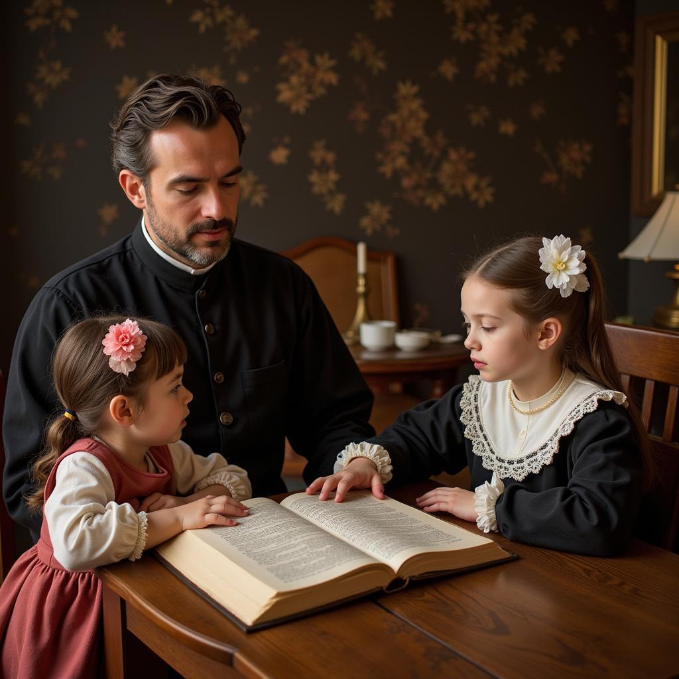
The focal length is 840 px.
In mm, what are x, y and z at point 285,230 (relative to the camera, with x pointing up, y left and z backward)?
(520, 258, -4016)

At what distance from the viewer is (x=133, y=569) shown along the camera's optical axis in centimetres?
125

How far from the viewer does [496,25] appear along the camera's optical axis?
425 centimetres

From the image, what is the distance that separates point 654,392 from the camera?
1.70 metres

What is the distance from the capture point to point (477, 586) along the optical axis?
1189 millimetres

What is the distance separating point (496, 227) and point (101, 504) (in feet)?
11.2

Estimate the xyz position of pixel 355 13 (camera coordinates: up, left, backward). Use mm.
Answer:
(1538, -74, -3975)

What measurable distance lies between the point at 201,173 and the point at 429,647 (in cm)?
115

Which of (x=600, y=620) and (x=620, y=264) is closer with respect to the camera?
(x=600, y=620)

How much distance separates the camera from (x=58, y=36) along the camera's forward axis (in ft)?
11.2

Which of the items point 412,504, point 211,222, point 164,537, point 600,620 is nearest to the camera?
point 600,620

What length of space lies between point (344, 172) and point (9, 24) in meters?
1.59

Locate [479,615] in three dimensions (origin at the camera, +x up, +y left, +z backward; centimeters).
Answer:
(-36, -18, -110)

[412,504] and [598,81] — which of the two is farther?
[598,81]

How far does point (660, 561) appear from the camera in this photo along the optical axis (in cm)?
131

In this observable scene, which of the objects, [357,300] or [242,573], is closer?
[242,573]

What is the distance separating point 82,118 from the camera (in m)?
3.51

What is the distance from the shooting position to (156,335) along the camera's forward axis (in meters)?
1.50

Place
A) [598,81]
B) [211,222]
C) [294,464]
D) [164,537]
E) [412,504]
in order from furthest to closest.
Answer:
[598,81] > [294,464] > [211,222] > [412,504] > [164,537]

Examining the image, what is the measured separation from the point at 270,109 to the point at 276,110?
0.03m

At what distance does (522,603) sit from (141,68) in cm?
308

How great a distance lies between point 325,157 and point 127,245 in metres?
2.23

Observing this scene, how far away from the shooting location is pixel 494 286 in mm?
1568
